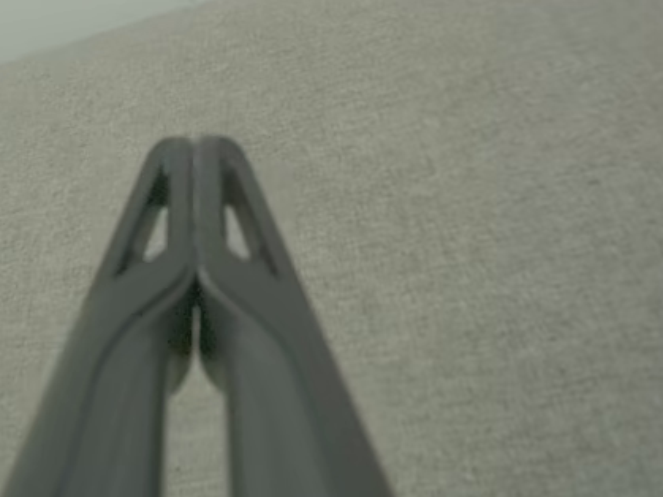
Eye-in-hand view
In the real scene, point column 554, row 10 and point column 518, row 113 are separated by 74 mm, point to point.
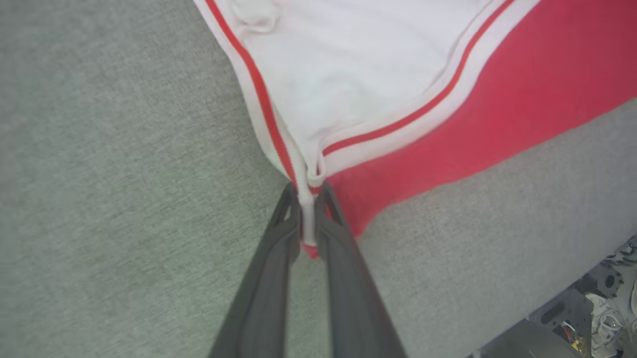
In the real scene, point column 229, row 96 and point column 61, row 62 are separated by 79 mm, point to point.
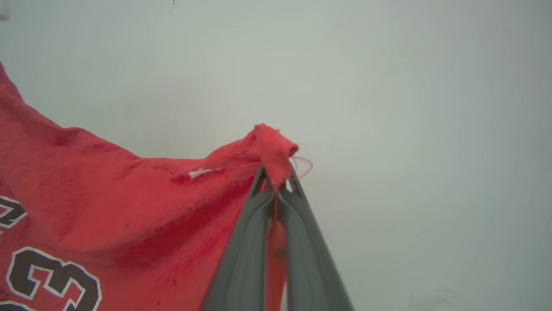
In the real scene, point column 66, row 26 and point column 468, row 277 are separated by 972 mm, point to point.
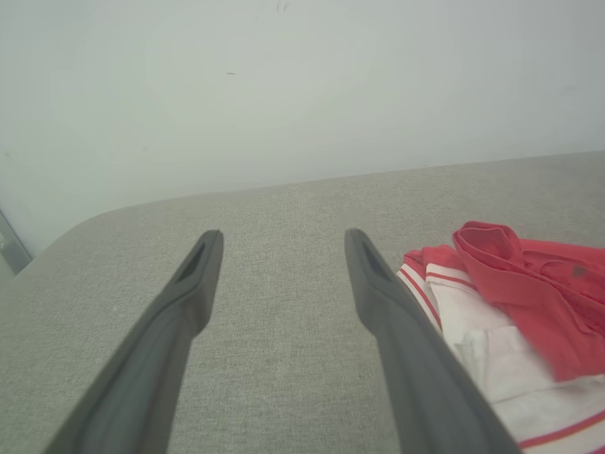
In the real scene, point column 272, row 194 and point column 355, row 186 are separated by 124 mm, point to point.
